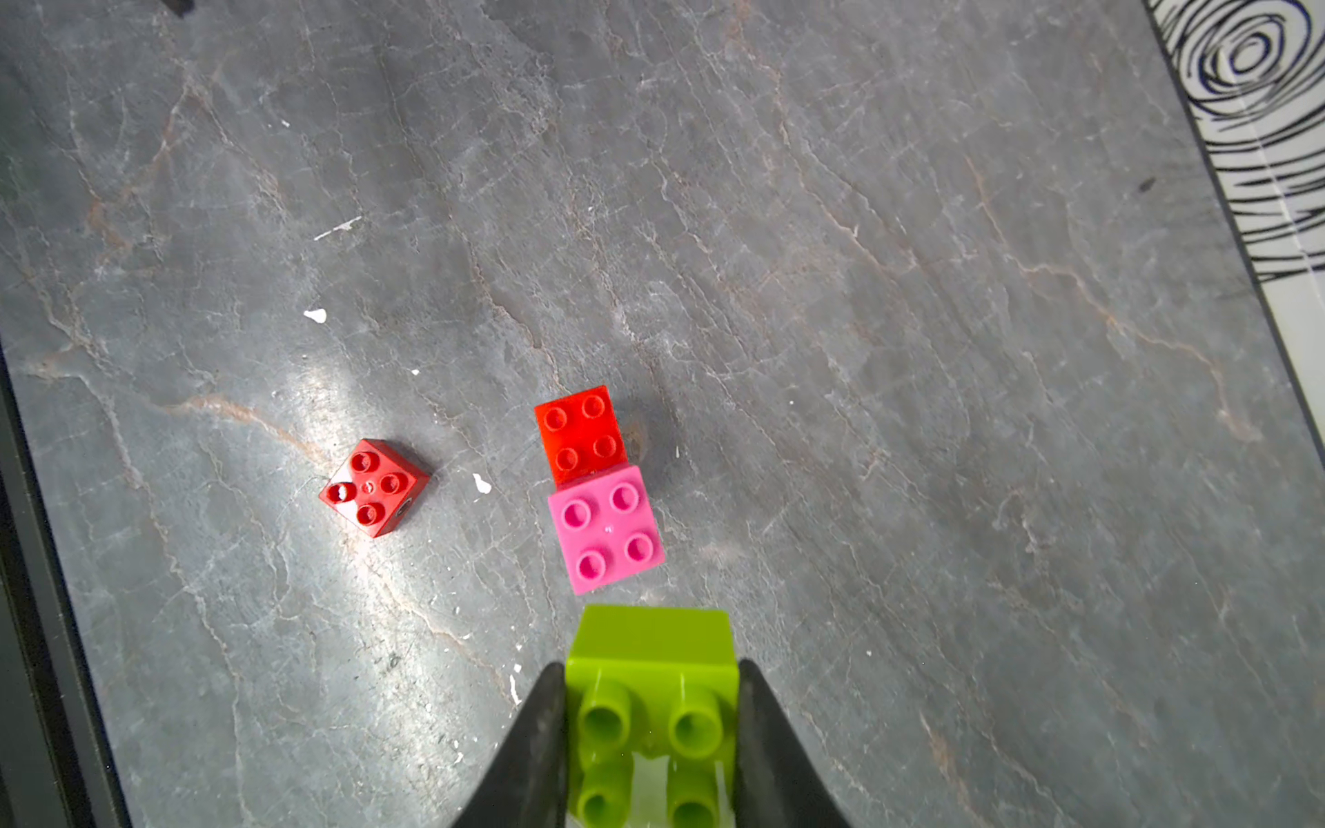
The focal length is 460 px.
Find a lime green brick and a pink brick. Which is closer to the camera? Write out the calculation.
Lime green brick: at (651, 665), depth: about 8.3 cm
Pink brick: at (604, 521), depth: about 15.3 cm
Compare the depths: 8.3 < 15.3
Answer: lime green brick
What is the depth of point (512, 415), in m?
0.25
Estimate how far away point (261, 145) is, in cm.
24.1
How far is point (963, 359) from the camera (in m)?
0.28
